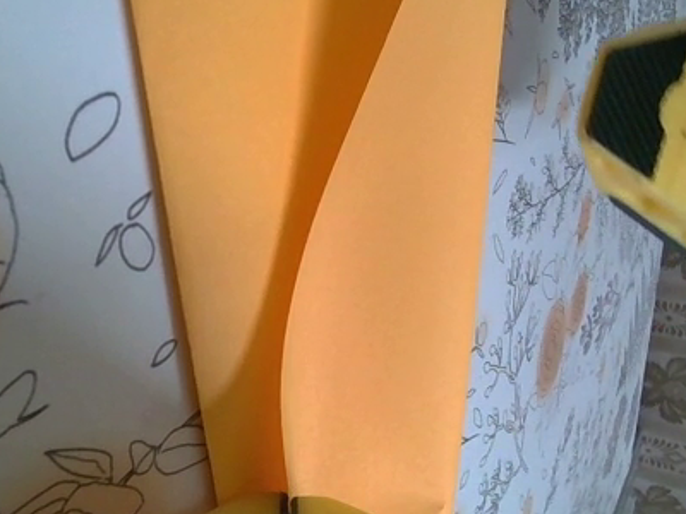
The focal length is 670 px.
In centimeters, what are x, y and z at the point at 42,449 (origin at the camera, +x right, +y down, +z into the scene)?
(-3.0, 1.9, 6.3)

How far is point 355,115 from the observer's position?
0.316 ft

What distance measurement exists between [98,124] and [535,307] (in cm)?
18.8

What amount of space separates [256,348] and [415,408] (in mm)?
39

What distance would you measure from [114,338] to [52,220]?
0.050ft

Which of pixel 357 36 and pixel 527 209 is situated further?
pixel 527 209

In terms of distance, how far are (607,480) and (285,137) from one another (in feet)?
1.560

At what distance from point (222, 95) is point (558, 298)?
203mm

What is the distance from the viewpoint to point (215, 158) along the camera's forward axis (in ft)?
0.254

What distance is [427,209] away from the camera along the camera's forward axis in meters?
0.109

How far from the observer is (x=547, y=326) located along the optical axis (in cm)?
24.7

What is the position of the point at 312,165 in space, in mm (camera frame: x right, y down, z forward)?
(-4, -12, 91)

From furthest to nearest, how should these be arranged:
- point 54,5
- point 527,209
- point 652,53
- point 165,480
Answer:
point 527,209
point 652,53
point 165,480
point 54,5

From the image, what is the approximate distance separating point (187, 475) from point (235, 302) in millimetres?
23

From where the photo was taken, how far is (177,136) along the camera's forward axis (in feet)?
0.238

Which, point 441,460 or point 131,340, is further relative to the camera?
point 441,460

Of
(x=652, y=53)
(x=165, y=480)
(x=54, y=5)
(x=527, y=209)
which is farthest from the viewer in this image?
(x=527, y=209)

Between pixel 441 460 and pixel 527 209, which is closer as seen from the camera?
pixel 441 460

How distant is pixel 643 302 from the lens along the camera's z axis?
50.0 cm

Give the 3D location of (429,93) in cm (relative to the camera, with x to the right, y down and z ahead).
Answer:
(1.3, -2.5, 10.6)

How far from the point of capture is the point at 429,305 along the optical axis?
0.369ft

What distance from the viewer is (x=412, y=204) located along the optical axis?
0.106 m

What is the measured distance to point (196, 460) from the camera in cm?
8.4
